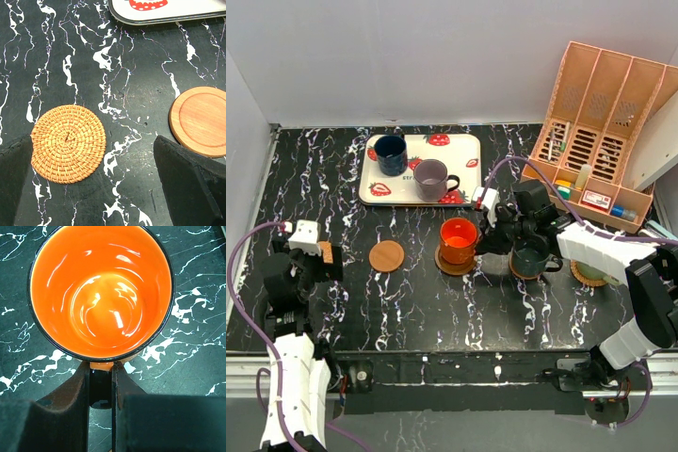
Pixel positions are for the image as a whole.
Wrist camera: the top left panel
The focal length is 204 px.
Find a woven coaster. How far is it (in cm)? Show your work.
Position in the image: (68, 143)
Edges: (67, 104), (69, 183)
Span in pixels = sqrt((69 - 67)^2 + (183 - 104)^2) = 79 px
True span ≈ 9.9 cm
Distance = focal length * true span / span in pixels = 204 * 9.9 / 79 = 25.6 cm
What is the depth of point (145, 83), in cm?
27.7
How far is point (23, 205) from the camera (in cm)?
23.6
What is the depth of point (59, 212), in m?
0.23
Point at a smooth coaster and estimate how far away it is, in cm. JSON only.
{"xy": [209, 120], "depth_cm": 24.4}
